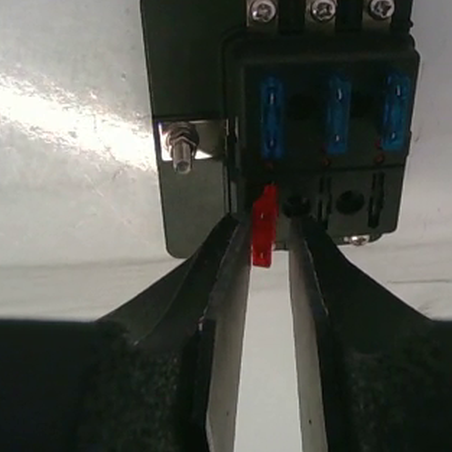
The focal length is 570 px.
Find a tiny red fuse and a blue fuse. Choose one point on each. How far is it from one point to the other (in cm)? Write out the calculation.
Tiny red fuse: at (267, 204), depth ≈ 15.1 cm
Blue fuse: at (396, 83), depth ≈ 13.6 cm
Difference across the image ≈ 4.3 cm
Depth difference = 15.1 - 13.6 = 1.5 cm
Distance = √(difference across the image² + depth difference²) = √(4.3² + 1.5²) = 4.6 cm
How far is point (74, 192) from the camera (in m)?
0.168
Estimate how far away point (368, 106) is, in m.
0.144
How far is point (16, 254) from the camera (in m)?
0.176
